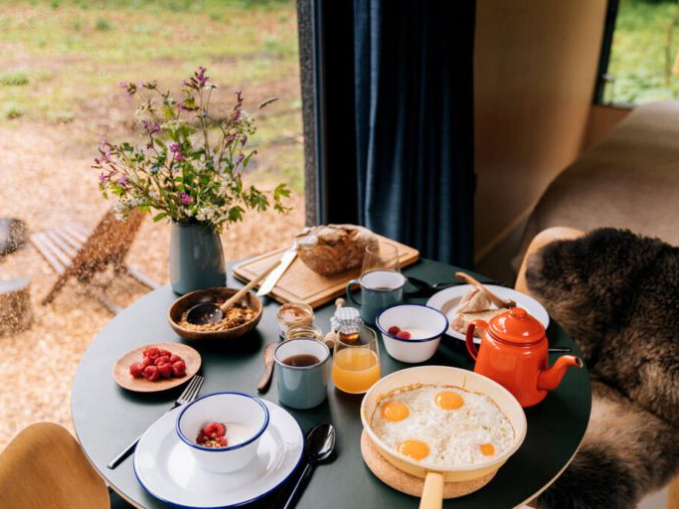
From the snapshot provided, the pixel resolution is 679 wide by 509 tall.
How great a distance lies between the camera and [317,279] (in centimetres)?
135

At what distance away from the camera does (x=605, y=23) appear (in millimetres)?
4679

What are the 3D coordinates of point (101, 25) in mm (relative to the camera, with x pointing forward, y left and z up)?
(1467, 649, 626)

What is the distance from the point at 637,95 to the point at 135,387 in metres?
5.36

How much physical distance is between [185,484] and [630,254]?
1165mm

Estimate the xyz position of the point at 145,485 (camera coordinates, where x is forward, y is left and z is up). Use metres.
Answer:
(0.76, 0.27, -0.33)

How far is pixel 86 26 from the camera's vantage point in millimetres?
1441

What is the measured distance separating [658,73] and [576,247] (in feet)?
14.6

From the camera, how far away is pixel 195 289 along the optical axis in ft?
4.17

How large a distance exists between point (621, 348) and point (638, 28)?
4.54 meters

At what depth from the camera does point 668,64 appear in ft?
15.7

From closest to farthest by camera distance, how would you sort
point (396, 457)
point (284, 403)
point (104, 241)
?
point (396, 457)
point (284, 403)
point (104, 241)

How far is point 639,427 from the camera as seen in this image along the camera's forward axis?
1225mm

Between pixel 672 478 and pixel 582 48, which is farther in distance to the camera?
pixel 582 48

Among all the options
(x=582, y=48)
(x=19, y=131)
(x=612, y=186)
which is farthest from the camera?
(x=582, y=48)

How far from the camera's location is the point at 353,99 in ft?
6.75

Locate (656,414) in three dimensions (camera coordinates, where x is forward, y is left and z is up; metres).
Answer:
(1.27, -0.76, -0.38)

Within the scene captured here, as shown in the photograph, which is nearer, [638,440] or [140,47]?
[638,440]

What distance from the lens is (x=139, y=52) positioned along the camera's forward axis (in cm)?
157

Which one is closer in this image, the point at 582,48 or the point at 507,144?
the point at 507,144

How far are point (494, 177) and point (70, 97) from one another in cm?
219

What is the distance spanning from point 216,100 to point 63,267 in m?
0.68

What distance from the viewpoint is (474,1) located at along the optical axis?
196 centimetres
